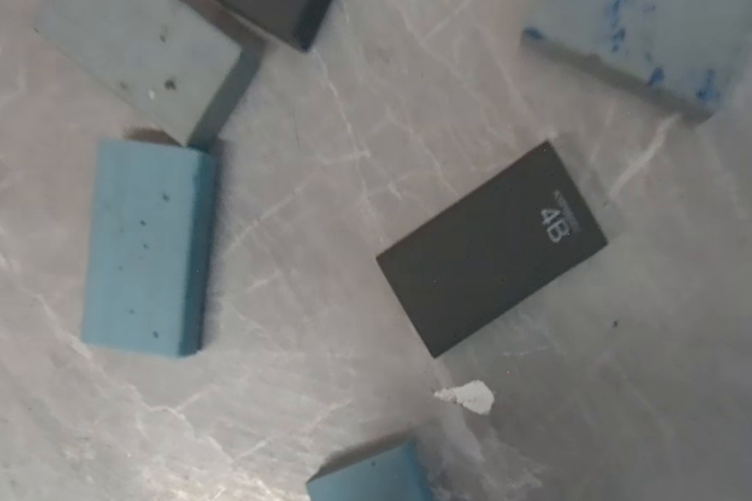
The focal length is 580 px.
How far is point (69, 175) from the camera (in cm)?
14.1
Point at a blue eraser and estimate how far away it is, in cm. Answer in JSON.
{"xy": [372, 497], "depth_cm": 12.9}
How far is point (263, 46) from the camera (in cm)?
13.5
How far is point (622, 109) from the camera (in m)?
0.13
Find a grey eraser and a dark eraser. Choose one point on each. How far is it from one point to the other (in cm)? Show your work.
Grey eraser: at (639, 12), depth ≈ 11.9 cm
Dark eraser: at (519, 230), depth ≈ 12.3 cm
Offset across the image ≈ 4.8 cm
Depth offset = 12.3 - 11.9 = 0.4 cm
Straight-line distance = √(offset across the image² + depth offset²) = √(4.8² + 0.4²) = 4.8 cm
